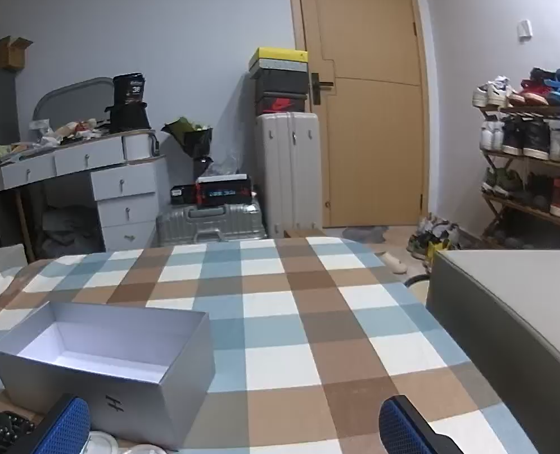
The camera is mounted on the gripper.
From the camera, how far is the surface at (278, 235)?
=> 176.1 cm.
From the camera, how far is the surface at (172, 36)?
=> 187.7 cm.
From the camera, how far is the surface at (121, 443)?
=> 19.7 cm.
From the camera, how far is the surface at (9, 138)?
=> 171.2 cm.
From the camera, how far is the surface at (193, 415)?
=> 22.7 cm.
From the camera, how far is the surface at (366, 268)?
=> 52.7 cm.
